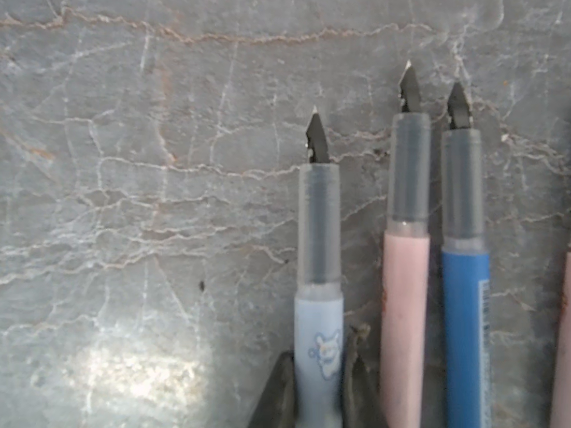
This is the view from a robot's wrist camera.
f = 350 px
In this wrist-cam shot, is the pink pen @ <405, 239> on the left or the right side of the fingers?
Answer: right
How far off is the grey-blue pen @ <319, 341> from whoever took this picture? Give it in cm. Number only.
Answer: 8.5
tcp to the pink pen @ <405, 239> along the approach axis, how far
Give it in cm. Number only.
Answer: 1.2
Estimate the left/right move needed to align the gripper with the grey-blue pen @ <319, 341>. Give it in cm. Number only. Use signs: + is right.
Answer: 0.2
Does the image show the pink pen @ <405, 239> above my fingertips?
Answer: yes
